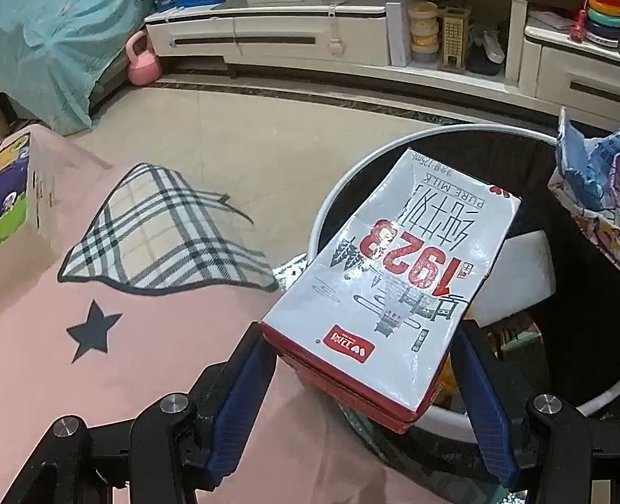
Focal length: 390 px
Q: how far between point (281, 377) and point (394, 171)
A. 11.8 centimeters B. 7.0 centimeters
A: A
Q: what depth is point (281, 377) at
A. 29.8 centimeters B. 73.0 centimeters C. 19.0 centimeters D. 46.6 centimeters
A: C
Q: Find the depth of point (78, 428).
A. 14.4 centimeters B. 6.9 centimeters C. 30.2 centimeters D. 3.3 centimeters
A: B
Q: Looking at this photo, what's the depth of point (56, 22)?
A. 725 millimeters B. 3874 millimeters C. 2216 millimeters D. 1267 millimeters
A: D
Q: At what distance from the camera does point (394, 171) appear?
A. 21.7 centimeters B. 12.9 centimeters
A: B
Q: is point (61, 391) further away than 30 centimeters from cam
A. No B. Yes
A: A
